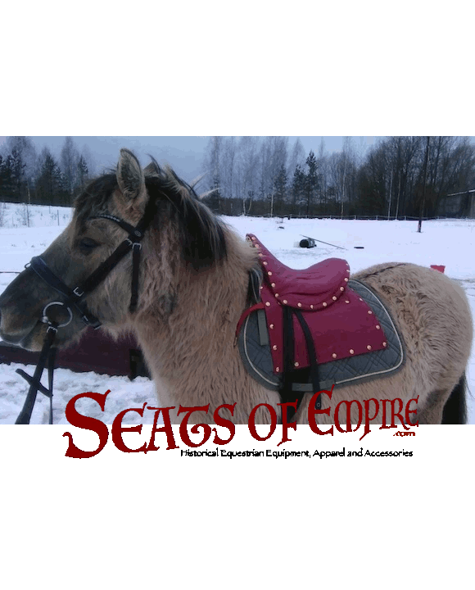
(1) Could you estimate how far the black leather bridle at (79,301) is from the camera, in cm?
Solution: 114 cm
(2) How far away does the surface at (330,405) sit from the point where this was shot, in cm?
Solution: 124 cm
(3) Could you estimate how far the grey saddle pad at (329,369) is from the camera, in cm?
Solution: 124 cm
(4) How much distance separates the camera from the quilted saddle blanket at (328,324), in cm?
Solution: 126 cm
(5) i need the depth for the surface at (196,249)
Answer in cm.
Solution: 120 cm
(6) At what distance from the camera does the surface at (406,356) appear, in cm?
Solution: 134 cm
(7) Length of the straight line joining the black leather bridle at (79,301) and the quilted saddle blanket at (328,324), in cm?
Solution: 81 cm
